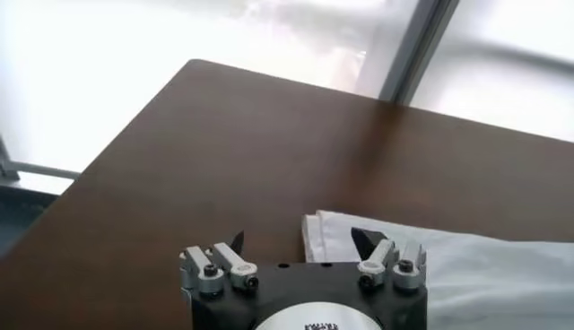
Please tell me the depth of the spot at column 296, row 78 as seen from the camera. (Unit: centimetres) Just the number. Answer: 85.3
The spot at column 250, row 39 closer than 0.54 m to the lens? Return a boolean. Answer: false
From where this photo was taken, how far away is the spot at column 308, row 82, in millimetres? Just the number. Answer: 859
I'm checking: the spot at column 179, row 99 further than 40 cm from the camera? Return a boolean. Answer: true
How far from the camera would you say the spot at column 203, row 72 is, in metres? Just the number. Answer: 0.599
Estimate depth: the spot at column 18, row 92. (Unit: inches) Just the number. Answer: 34.8
